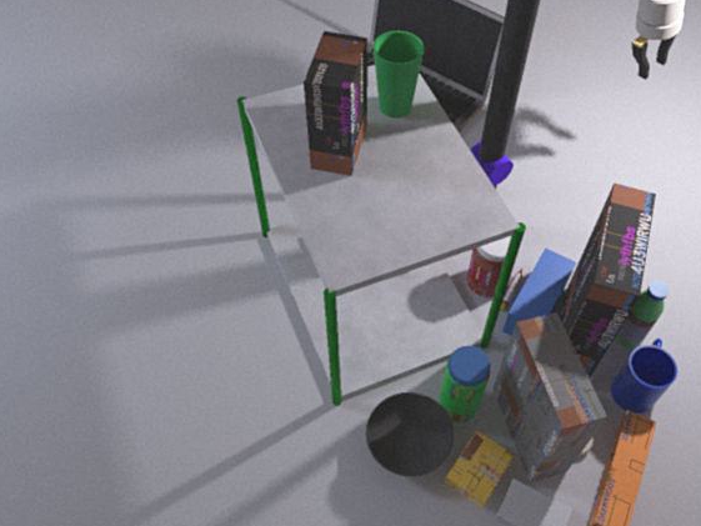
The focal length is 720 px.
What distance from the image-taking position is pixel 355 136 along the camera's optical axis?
3.081 feet

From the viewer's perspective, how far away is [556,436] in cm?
90.8

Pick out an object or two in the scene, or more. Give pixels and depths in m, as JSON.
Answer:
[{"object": "box", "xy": [622, 477], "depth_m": 1.019}, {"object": "block", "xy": [541, 289], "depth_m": 1.171}]

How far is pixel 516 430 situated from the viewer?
1.06 m

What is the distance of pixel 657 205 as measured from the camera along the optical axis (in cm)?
134.9

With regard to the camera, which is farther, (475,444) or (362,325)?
(362,325)

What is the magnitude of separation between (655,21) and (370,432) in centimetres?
77.9

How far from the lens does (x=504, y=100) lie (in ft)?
3.35

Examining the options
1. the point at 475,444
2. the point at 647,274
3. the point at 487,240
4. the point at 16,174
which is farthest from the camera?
the point at 16,174

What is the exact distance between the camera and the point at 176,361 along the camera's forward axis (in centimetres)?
118.0

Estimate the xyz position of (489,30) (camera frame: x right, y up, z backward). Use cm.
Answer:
(27.0, 45.2, -139.6)

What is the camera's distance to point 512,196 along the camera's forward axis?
1.36 m

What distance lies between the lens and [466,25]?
4.660ft

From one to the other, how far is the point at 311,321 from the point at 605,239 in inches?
19.38

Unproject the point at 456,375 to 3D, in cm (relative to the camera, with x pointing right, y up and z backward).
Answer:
(14.8, -15.7, -99.9)

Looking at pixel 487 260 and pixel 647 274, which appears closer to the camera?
pixel 487 260

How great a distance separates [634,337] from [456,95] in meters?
0.64

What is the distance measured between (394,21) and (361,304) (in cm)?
65.7
